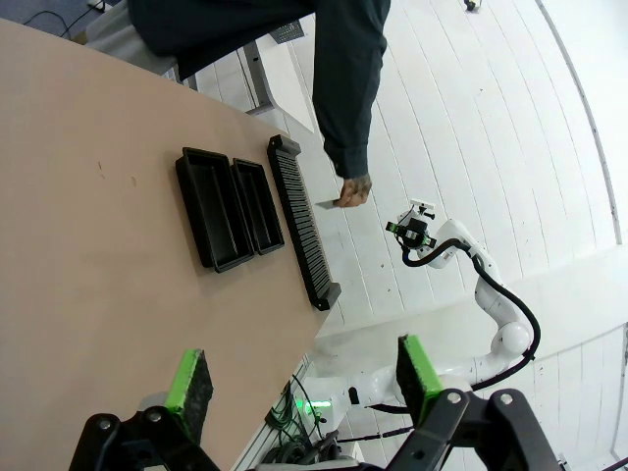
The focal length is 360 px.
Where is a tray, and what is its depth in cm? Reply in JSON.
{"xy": [203, 172], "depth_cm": 56.2}
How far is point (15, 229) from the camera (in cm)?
22.6
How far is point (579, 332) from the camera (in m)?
1.68
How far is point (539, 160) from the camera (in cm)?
176.4
